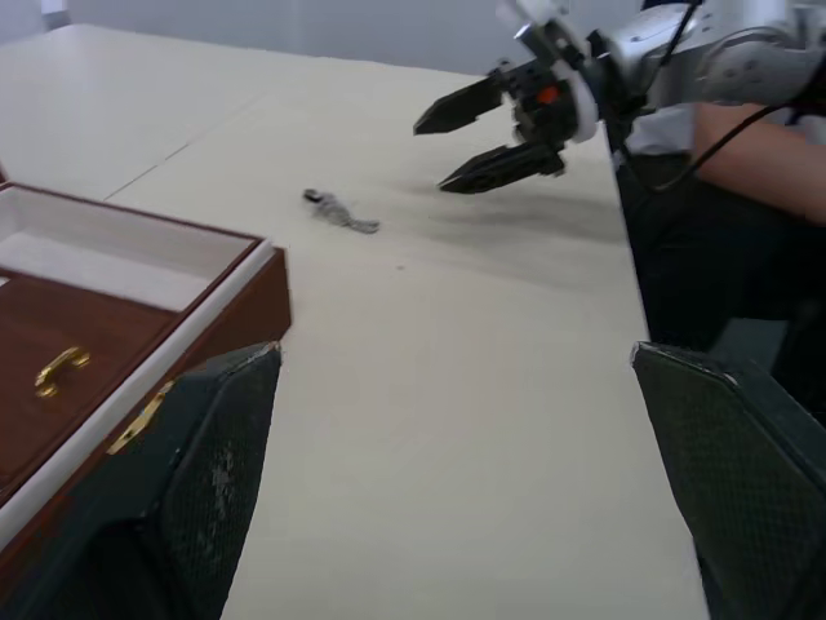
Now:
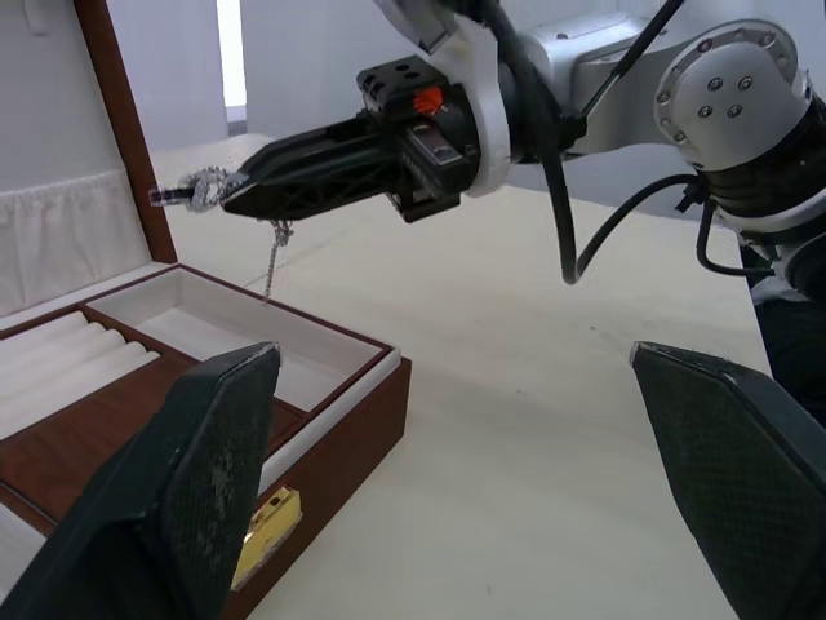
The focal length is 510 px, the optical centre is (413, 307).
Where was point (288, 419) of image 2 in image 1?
[160, 320]
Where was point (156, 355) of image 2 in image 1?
[6, 280]
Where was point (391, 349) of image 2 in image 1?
[261, 240]
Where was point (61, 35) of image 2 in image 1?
out of view
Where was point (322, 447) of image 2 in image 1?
[201, 343]
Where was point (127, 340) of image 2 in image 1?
out of view
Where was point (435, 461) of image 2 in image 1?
[325, 342]
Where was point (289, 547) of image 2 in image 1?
hidden
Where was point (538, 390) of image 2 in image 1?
[419, 263]
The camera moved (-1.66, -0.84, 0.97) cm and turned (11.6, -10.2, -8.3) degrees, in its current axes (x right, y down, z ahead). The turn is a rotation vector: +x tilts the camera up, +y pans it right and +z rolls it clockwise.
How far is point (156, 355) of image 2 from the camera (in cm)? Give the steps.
Match in image 1: (6, 280)
Lens distortion: small
Corrected for the turn = (6, 280) rotated by (-11.6, 10.2, 8.3) degrees = (137, 335)
Disparity in y = 335 - 355 = -20 px
Pixels from centre = 335 - 307 = 28 px
Depth = (focal length * move down - pixels from centre * move ahead) / disparity = (510 * (-0.84) - 28 * 0.97) / (-20) = (-428.4 - 27.16) / (-20) = -455.56 / (-20) = 22.8 cm
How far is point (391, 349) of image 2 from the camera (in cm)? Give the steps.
Match in image 1: (261, 240)
Lens distortion: small
Corrected for the turn = (261, 240) rotated by (-11.6, 10.2, 8.3) degrees = (360, 330)
Disparity in x = 360 - 391 = -31 px
Pixels from centre = 360 - 413 = -53 px
Depth = (focal length * move right - pixels from centre * move ahead) / disparity = (510 * (-1.66) - (-53) * 0.97) / (-31) = (-846.6 - (-51.41)) / (-31) = -795.19 / (-31) = 25.7 cm
